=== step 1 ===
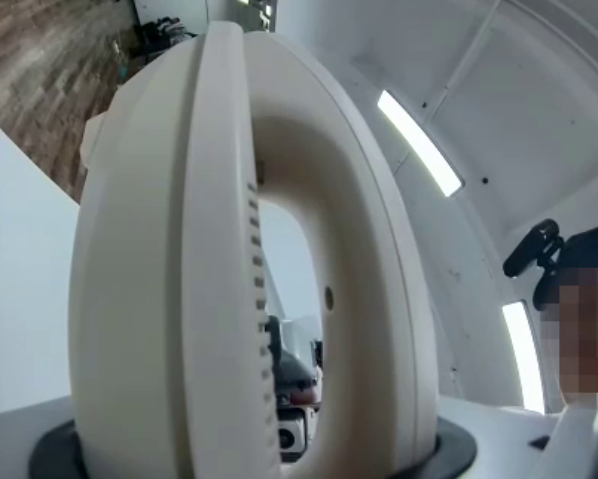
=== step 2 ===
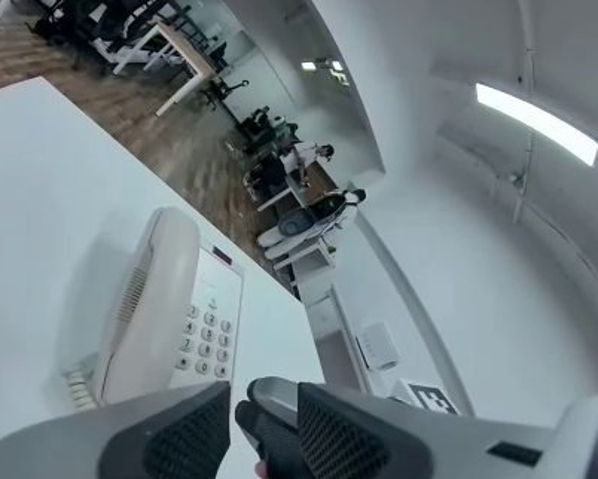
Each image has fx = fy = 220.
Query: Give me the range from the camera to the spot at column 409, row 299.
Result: roughly 2.26 m
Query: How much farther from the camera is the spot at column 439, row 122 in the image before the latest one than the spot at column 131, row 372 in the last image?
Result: 1.81 m
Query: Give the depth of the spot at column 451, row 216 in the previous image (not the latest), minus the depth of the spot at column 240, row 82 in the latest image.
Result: -3.27 m
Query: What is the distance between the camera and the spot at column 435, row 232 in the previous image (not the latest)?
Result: roughly 2.28 m
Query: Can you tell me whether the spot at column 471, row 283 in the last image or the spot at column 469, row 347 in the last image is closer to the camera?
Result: the spot at column 469, row 347 in the last image
